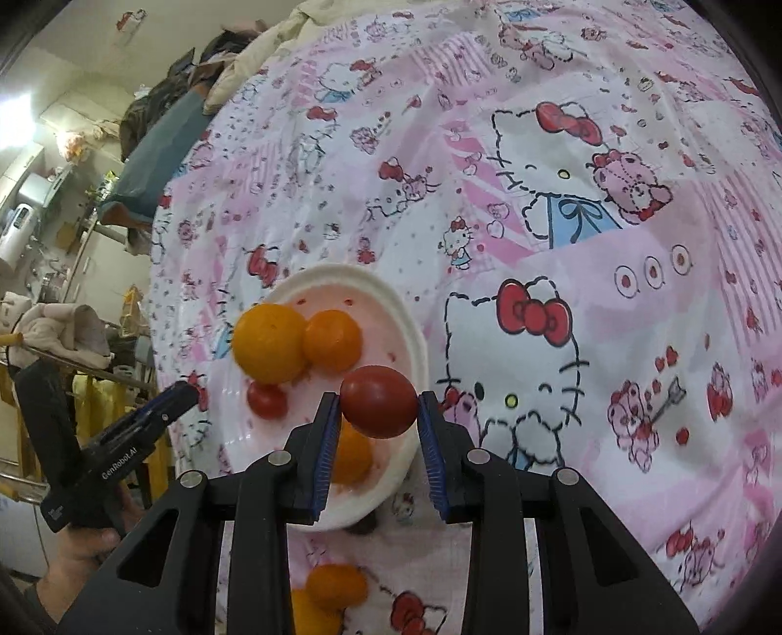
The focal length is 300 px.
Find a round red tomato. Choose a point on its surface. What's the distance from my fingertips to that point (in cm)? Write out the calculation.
Where the fingertips would meet: at (381, 408), depth ≈ 12.9 cm
Round red tomato: at (379, 408), depth ≈ 11.4 cm
Ahead = object depth - fingertip depth = 11.4 - 12.9 = -1.5 cm
Right of the fingertips ≈ -0.1 cm
Down from the fingertips ≈ -0.4 cm
Straight-line distance = sqrt(ahead^2 + right^2 + down^2) = sqrt((-1.5)^2 + (-0.1)^2 + (-0.4)^2) = 1.6 cm
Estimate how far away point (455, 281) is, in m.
0.178
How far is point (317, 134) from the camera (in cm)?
29.1
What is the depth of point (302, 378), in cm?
24.2
